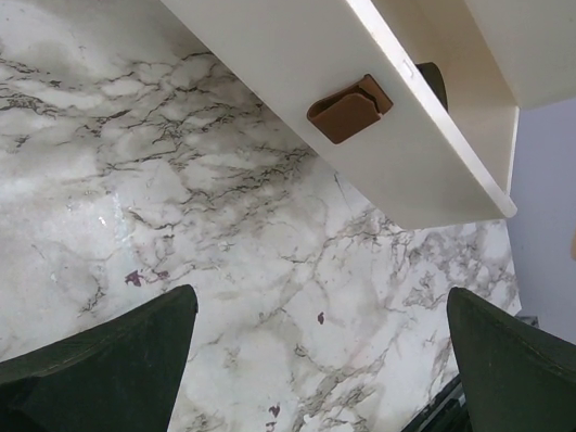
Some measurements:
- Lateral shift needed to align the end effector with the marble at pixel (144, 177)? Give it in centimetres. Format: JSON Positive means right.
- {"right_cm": -11}
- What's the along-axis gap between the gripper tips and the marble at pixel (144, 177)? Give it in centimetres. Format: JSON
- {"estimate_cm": 11}
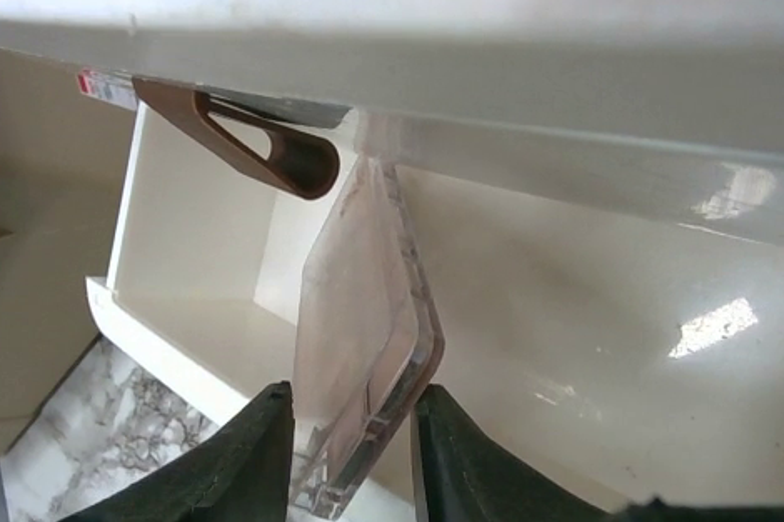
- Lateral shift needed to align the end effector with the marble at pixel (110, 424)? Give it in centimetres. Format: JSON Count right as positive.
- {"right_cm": -21}
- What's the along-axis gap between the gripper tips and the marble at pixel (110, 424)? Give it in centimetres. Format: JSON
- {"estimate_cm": 19}
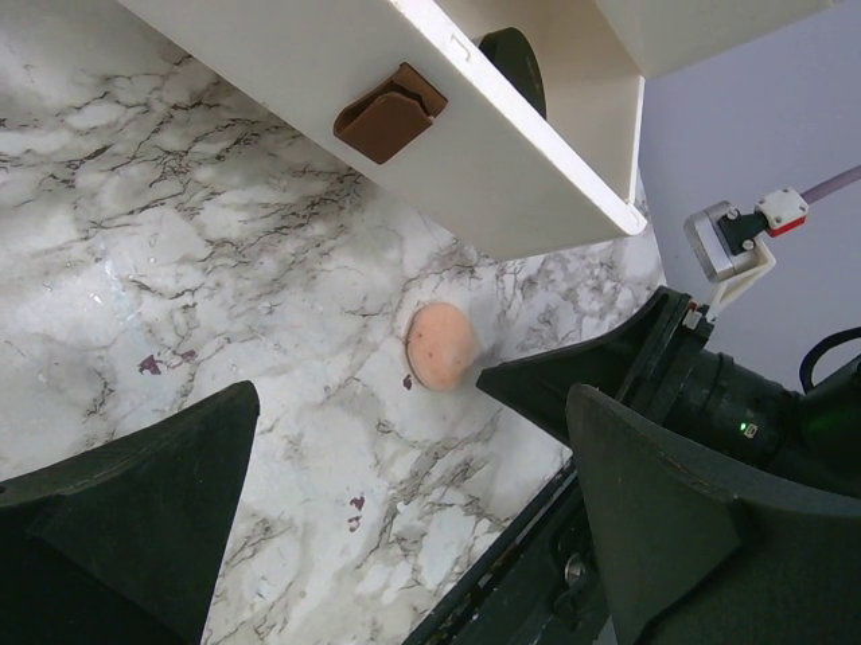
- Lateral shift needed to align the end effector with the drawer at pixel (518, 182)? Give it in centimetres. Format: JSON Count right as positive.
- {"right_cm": 4}
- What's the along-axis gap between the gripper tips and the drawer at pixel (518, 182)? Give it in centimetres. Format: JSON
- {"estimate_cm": 10}
